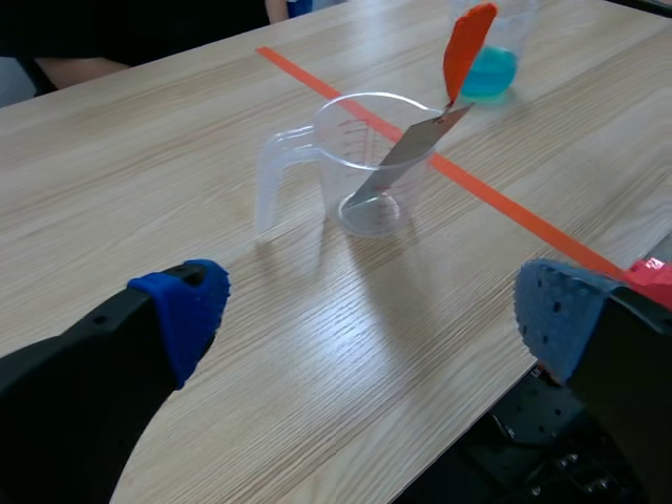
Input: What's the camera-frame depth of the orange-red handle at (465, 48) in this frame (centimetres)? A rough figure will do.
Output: Relative to the camera, the orange-red handle at (465, 48) sits at a depth of 18 centimetres.
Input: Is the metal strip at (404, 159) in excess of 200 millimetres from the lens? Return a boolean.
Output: true
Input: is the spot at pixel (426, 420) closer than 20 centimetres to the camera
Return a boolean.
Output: false
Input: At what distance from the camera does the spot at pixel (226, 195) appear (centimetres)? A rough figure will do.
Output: Seen from the camera, the spot at pixel (226, 195) lies at a depth of 38 centimetres.
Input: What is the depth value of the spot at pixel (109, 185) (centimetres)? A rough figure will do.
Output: From the lens, the spot at pixel (109, 185) is about 40 centimetres away.
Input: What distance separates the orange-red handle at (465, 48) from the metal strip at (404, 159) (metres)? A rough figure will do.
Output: The distance separating the orange-red handle at (465, 48) and the metal strip at (404, 159) is roughly 0.09 metres.
